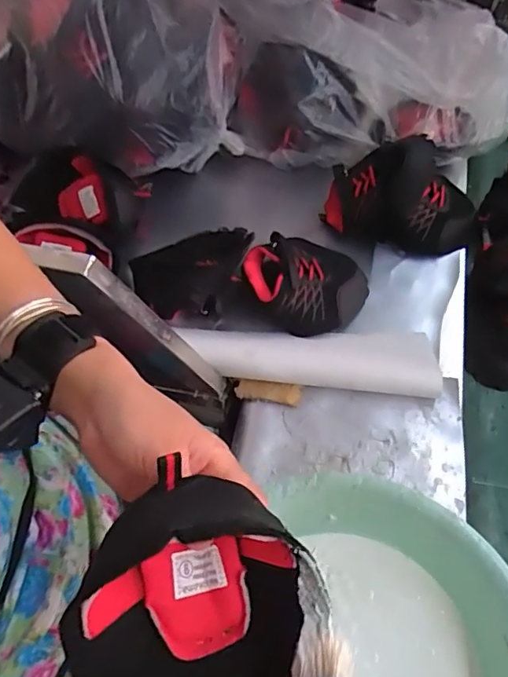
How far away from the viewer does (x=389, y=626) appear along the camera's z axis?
411 millimetres

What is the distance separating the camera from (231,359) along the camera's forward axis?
0.575m

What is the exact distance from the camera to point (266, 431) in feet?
1.863

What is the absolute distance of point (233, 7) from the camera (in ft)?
2.412

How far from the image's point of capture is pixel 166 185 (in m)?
0.800

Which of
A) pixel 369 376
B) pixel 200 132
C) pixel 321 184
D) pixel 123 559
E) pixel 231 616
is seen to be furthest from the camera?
pixel 321 184

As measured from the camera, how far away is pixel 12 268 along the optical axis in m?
0.373

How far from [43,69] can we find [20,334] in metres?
0.390

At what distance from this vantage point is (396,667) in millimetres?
392

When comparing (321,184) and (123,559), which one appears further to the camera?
(321,184)

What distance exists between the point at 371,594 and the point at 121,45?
593 millimetres

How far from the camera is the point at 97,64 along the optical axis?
0.597 metres

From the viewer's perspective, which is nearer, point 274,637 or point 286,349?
point 274,637

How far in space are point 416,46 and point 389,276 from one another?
0.936 ft

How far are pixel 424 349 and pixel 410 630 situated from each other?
0.303 meters

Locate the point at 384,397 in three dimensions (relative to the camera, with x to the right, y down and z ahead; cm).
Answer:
(15.3, 7.0, 56.5)

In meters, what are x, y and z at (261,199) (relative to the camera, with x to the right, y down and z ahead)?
(0.021, -0.195, 0.779)

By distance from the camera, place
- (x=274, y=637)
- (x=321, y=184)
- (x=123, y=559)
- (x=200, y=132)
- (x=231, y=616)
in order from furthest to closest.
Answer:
(x=321, y=184)
(x=200, y=132)
(x=274, y=637)
(x=231, y=616)
(x=123, y=559)

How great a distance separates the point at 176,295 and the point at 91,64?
0.816ft

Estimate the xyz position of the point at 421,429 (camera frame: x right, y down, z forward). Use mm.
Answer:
(188, 103, 536)

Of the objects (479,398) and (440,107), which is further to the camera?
(440,107)

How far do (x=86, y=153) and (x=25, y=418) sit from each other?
1.450 feet

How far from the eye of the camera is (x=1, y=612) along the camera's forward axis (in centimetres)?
33.4
